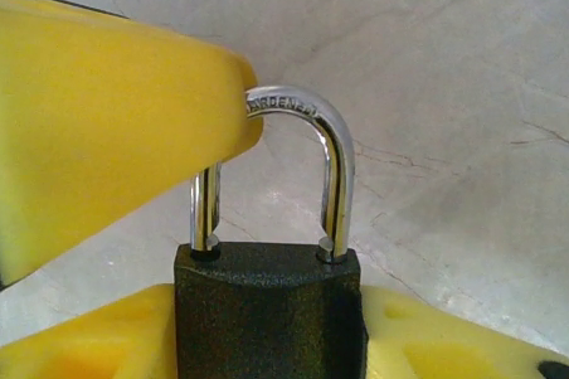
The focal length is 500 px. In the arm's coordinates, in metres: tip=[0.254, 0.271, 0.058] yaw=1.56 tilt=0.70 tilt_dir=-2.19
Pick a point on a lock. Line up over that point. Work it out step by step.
Lock: at (268, 326)
Spot straight below the gripper: (263, 312)
Gap right in the image ≈ 0.009 m
Gap up in the image ≈ 0.005 m, after correcting for the viewing angle (in raw pixels, the point is below the landing spot)
Image right, in the arm's axes = (cos(yaw), sin(yaw)) = (cos(1.56), sin(1.56)) = (0.011, 1.000)
Image up, in the arm's axes = (-sin(yaw), cos(yaw)) = (-1.000, 0.011)
Move = gap right · image right + gap up · image up = 0.009 · (0.011, 1.000) + 0.005 · (-1.000, 0.011) = (-0.005, 0.009) m
Target = tip + move = (0.254, 0.271) + (-0.005, 0.009) = (0.249, 0.280) m
Length of the move = √((-0.005)² + 0.009²) = 0.010 m
Lined up already (within 0.02 m)? 0.010 < 0.02, so yes
